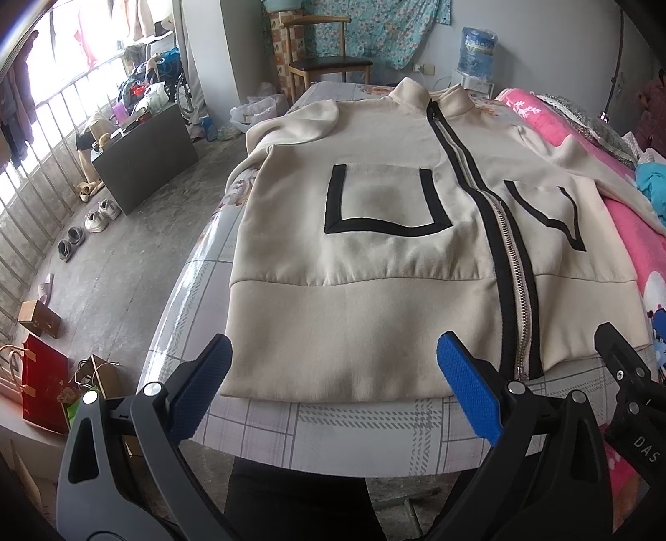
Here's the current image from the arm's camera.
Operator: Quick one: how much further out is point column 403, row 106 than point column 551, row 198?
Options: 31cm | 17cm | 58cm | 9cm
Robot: 17cm
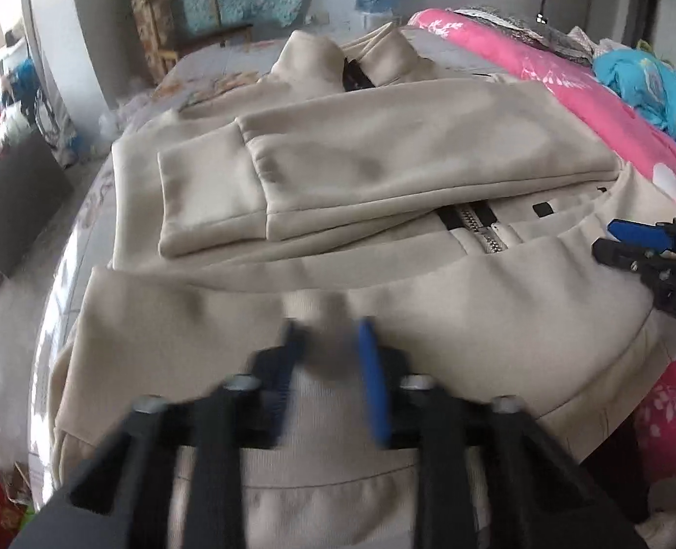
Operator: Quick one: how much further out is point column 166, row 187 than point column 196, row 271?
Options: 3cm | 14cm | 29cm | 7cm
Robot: 3cm
